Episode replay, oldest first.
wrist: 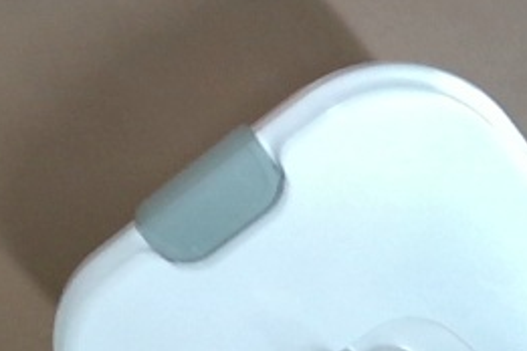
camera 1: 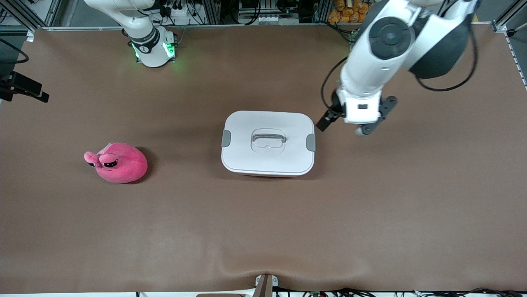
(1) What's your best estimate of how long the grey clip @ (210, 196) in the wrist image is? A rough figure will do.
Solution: 7 centimetres.
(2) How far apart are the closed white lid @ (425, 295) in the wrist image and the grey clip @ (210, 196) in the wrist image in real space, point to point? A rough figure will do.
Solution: 11 centimetres.
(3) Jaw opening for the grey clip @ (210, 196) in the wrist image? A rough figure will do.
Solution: 4 centimetres.
